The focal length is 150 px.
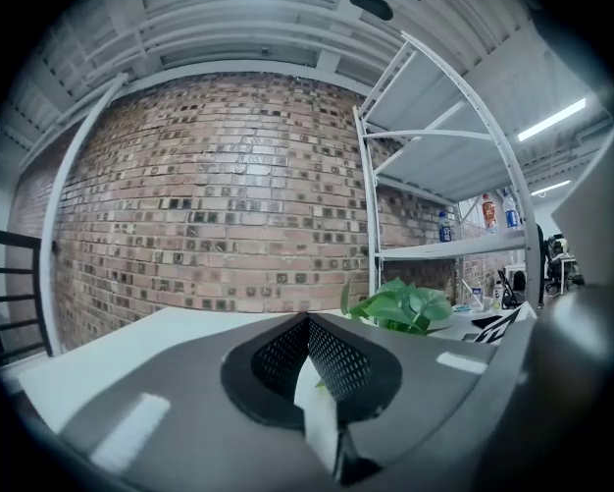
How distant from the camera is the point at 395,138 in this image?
84.1cm

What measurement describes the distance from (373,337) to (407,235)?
927 millimetres

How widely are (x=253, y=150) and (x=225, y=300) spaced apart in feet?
2.303

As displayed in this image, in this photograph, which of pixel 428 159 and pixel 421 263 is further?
pixel 421 263

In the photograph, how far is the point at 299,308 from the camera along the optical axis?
611 mm

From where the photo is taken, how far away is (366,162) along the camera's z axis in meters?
0.698

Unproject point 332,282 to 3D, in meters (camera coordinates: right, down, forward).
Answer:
(0.113, 0.165, 0.655)

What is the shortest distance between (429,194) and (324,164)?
0.766 metres

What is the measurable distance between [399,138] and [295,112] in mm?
761

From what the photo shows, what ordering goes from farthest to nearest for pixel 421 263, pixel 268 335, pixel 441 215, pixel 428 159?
pixel 421 263, pixel 441 215, pixel 428 159, pixel 268 335

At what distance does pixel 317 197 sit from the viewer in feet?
2.225

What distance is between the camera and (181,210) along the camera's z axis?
1.745 feet

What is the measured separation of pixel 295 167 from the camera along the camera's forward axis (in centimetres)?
67.0

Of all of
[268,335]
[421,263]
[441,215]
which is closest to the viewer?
[268,335]

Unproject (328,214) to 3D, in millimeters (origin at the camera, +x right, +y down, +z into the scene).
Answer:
(99, -148, 683)

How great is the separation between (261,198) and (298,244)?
25.9cm

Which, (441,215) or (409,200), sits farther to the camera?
(409,200)

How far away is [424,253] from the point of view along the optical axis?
0.395 metres

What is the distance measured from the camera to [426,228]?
2.767ft

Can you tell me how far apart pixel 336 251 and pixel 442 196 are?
1008 millimetres

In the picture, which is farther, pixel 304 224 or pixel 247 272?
pixel 304 224

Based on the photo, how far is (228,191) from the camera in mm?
588

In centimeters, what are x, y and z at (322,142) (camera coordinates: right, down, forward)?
(8.3, -57.4, 72.0)
